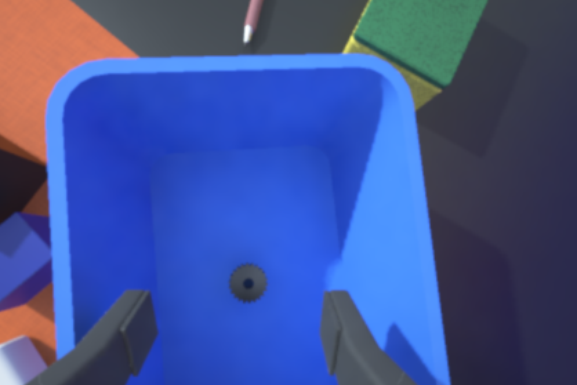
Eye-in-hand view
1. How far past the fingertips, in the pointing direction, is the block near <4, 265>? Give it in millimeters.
Roughly 41 millimeters ahead of the tips.
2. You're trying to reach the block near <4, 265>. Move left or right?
Left, judging by the image.
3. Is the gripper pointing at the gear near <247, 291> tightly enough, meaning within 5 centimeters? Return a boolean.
true
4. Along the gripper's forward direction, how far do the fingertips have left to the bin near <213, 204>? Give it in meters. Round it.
I'd say 0.09 meters.
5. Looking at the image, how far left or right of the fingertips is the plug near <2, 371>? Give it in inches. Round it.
Around 5 inches left.
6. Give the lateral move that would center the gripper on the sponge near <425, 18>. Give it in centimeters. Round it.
Roughly 11 centimeters right.
